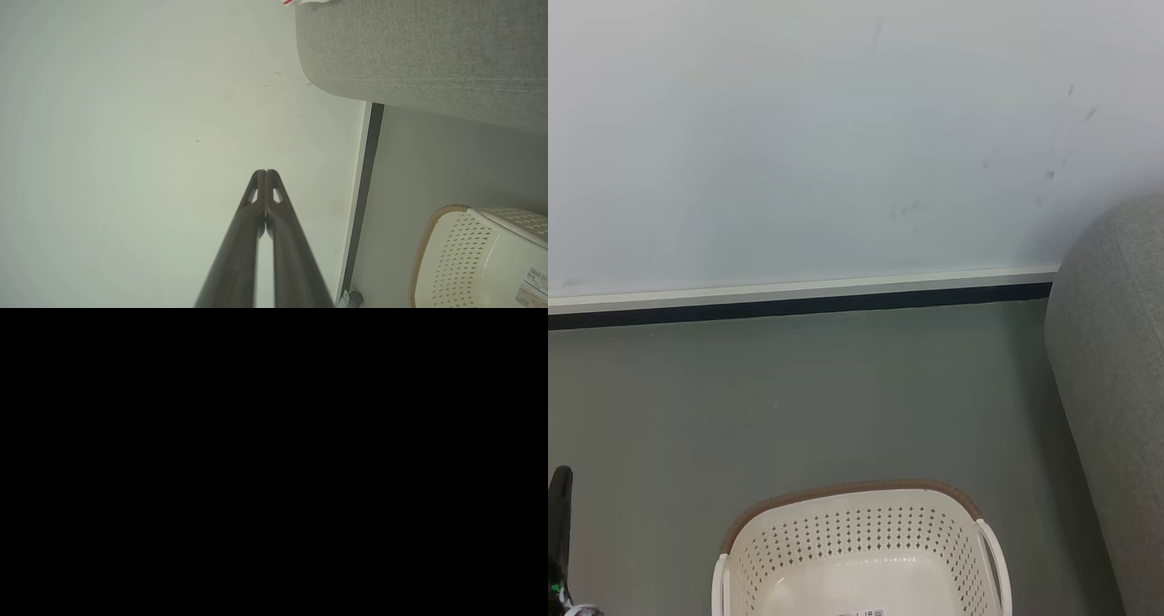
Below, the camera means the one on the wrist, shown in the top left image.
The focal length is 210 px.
### If I'm looking through this camera, how far away is the basket seen at column 474, row 252?
1: 25.5 centimetres
2: 17.4 centimetres
3: 11.9 centimetres
4: 37.4 centimetres
4

### So how far away from us is the spot at column 61, row 87 in this picture?
1: 454.3 centimetres
2: 105.3 centimetres
3: 50.7 centimetres
4: 218.7 centimetres
3

### The spot at column 321, row 57 closer than the spot at column 346, row 141?
1: Yes
2: No
1

### From where this photo was taken, how far away is the spot at column 126, row 194?
1: 66.0 centimetres
2: 244.8 centimetres
3: 471.7 centimetres
4: 127.1 centimetres
1

### Q: distance between the basket seen at column 474, row 252 and the spot at column 346, row 141?
1: 42.0 centimetres
2: 119.2 centimetres
3: 70.7 centimetres
4: 24.9 centimetres
1

### Compare the depth of the spot at column 303, row 75 and the spot at column 345, row 240. Which is farther?
1: the spot at column 345, row 240
2: the spot at column 303, row 75
1

### what is distance of the spot at column 402, row 168 to the camera
1: 97.8 centimetres
2: 60.8 centimetres
3: 37.8 centimetres
4: 23.5 centimetres
2

